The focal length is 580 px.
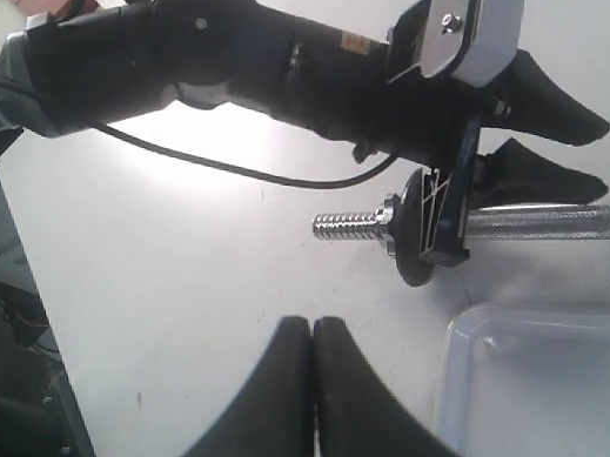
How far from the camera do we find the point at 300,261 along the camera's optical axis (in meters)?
0.553

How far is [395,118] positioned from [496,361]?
19.3 cm

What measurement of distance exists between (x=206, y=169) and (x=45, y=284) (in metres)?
0.262

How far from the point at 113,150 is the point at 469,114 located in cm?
61.6

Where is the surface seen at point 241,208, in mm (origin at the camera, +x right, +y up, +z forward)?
(-70, 22, 632)

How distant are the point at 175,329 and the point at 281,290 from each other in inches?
4.93

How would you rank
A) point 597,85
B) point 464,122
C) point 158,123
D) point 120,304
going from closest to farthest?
point 464,122 → point 597,85 → point 120,304 → point 158,123

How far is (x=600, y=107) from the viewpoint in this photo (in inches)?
18.69

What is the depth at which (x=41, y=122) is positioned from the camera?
0.349 meters

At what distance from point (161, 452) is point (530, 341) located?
1.085 ft

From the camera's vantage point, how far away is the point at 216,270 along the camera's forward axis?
602mm

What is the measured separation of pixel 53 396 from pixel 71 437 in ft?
0.206

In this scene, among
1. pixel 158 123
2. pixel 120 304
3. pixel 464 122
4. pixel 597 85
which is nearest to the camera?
pixel 464 122

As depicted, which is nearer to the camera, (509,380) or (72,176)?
(509,380)

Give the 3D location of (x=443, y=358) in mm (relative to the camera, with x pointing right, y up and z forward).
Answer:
(103, -97, 436)

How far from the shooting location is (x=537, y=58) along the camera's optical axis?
1.744 ft

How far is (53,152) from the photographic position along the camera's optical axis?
91.2 centimetres

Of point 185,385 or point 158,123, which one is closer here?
point 185,385

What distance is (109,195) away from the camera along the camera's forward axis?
2.534 ft

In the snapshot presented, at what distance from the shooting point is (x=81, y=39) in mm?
331

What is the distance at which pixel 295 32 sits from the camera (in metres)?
0.339

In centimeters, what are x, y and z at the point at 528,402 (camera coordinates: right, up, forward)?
(14.9, -11.6, 39.4)
